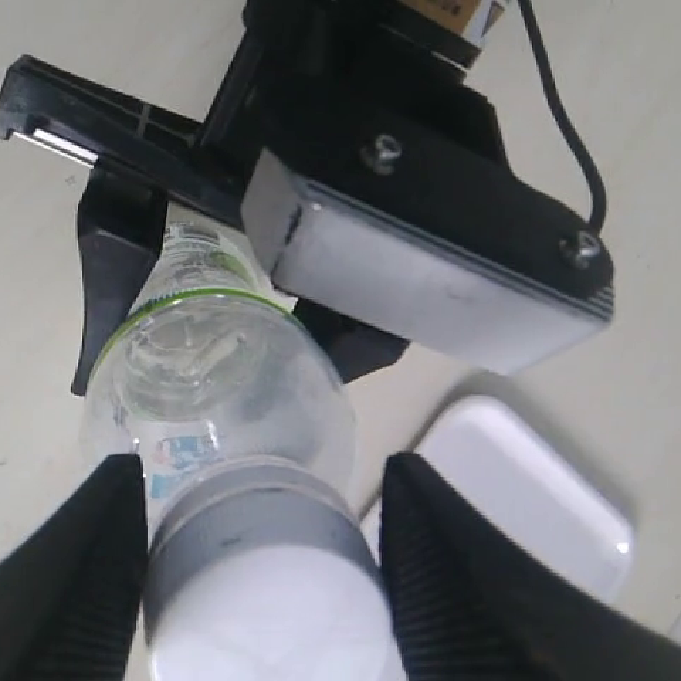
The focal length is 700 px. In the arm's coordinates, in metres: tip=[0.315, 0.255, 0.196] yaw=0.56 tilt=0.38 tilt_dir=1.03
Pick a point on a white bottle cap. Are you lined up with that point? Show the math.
White bottle cap: pixel (264, 589)
Going straight down, the gripper lands at: (201, 428)
Error right in the image ~ -0.014 m (measured parallel to the ground, though from here the point appears right of the landing spot)
Error up in the image ~ 0.008 m (measured parallel to the ground, though from here the point appears below the landing spot)
Image right, in the arm's axes = (cos(yaw), sin(yaw)) = (cos(0.56), sin(0.56)) = (0.847, 0.531)
Image up, in the arm's axes = (-sin(yaw), cos(yaw)) = (-0.531, 0.847)
Move = error right * image right + error up * image up = -0.014 * (0.847, 0.531) + 0.008 * (-0.531, 0.847) = (-0.016, -0.001) m
Target = tip + move = (0.315, 0.255) + (-0.016, -0.001) = (0.299, 0.254) m
Length of the move = sqrt((-0.016)**2 + (-0.001)**2) = 0.016 m
Lined up (within 0.02 m)? 0.016 < 0.02, so yes
